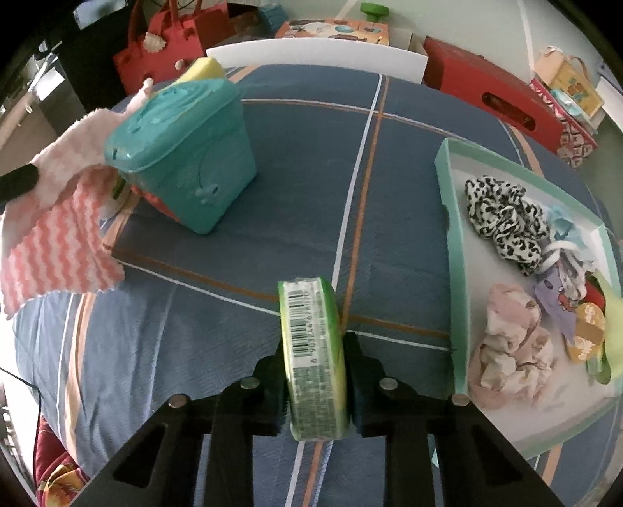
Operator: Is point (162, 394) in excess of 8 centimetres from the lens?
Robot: Yes
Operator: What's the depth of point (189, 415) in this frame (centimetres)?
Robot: 5.9 centimetres
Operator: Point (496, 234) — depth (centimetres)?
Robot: 13.0 centimetres
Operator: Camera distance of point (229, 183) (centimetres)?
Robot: 14.7 centimetres
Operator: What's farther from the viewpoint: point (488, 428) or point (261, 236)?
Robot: Point (261, 236)
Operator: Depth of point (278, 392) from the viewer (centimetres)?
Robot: 7.3 centimetres
